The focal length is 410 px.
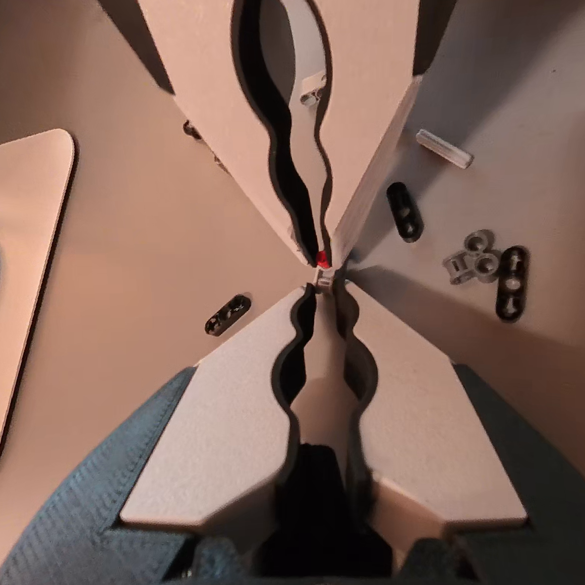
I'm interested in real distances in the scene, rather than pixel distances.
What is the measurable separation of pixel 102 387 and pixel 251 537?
163 millimetres

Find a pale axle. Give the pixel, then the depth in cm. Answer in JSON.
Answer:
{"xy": [444, 149], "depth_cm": 14.4}

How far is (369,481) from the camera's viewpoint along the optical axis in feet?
0.21

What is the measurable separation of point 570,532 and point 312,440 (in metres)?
0.10

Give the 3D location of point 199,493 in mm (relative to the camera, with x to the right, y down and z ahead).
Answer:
(-15, 34, 65)

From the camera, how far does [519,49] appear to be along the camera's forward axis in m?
0.14

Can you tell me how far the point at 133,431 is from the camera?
0.08m

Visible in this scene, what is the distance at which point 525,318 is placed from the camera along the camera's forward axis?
0.12 m

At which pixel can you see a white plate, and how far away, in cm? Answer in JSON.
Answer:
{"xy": [15, 265], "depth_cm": 27.2}

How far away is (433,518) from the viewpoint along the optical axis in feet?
0.19

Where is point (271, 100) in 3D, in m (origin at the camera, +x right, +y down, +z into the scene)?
(-0.005, -0.049, 0.112)

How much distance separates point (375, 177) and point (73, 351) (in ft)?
0.62

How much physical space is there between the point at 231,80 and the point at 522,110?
99 millimetres

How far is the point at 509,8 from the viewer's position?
152 millimetres

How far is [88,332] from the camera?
0.735 feet

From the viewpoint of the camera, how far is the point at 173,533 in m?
0.06
